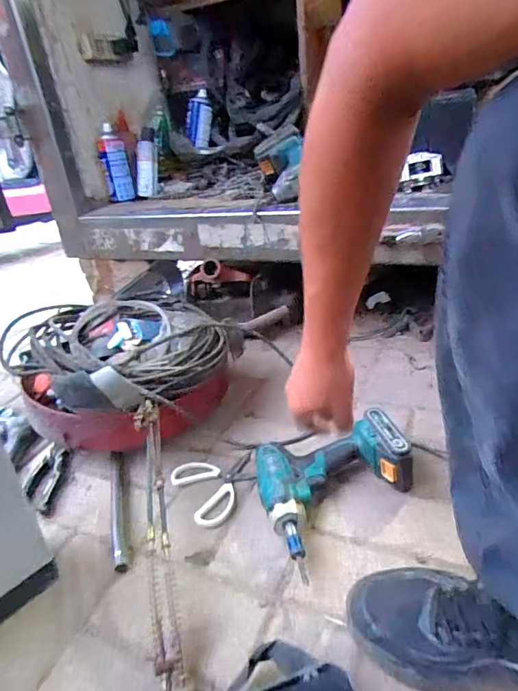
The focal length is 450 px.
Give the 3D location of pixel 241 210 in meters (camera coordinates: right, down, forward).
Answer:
(-0.036, -0.279, 0.929)

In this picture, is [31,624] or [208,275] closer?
[31,624]

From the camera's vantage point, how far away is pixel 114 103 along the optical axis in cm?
112.0

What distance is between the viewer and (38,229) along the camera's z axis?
2.160 meters

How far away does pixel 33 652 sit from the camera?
0.483 meters

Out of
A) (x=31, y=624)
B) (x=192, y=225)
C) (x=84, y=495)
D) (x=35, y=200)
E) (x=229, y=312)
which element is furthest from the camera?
(x=35, y=200)

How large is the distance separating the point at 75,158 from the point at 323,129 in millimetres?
948

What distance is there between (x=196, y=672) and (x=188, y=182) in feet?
3.432

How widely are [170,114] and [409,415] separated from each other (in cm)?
104.2

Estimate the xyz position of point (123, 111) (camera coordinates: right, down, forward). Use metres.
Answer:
(-0.343, -0.593, 1.140)

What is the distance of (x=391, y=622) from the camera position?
1.390 ft

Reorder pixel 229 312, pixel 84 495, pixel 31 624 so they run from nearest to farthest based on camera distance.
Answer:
pixel 31 624
pixel 84 495
pixel 229 312

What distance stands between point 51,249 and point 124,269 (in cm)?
129.7

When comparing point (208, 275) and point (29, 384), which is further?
point (208, 275)

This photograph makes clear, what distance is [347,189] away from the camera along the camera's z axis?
13.28 inches

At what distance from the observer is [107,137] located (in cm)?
105.9

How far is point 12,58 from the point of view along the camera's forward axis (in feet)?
3.137

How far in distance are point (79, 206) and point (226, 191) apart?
0.360 metres

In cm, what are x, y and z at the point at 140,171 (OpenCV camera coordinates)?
(-29.6, -43.7, 112.8)

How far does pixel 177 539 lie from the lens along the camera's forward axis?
587 millimetres

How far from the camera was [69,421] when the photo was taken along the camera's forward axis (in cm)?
67.9

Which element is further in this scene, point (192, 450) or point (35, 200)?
point (35, 200)

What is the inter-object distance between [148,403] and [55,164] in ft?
2.288
